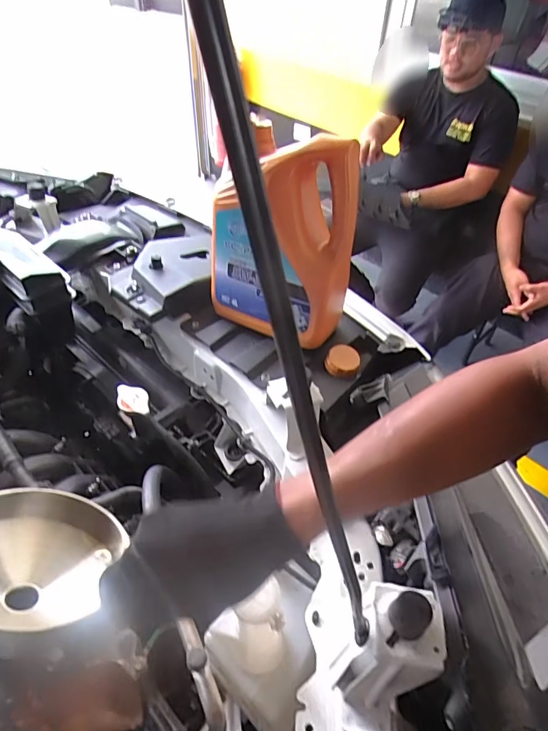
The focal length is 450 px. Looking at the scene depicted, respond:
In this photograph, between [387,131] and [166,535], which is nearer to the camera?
[166,535]

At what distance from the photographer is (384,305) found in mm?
1737

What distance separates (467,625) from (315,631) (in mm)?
169

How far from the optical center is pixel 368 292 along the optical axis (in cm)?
208.5

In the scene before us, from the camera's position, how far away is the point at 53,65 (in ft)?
2.969

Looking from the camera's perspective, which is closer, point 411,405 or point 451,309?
point 411,405

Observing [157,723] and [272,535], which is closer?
[272,535]

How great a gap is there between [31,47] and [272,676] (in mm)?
1117

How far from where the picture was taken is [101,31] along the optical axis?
70.6 cm

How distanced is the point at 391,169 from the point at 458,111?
355mm

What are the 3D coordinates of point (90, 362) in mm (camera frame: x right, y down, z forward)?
(-361, -6, 878)

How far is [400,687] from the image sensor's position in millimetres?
373

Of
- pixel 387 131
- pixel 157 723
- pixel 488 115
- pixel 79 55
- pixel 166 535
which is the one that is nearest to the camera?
pixel 166 535

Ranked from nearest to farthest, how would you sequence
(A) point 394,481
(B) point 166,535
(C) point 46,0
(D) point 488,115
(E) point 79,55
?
(B) point 166,535
(A) point 394,481
(C) point 46,0
(E) point 79,55
(D) point 488,115

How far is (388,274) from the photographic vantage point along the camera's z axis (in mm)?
1669

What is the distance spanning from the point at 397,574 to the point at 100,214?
2.823ft

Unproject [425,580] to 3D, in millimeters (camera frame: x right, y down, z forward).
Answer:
(149, 212, 439)

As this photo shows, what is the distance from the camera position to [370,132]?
1.416m

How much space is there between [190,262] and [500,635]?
2.177 ft

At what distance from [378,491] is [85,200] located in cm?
94.8

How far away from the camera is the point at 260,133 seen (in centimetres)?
57.4

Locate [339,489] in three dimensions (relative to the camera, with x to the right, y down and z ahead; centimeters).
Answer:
(4.9, 9.3, 33.4)

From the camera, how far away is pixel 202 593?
0.324 meters
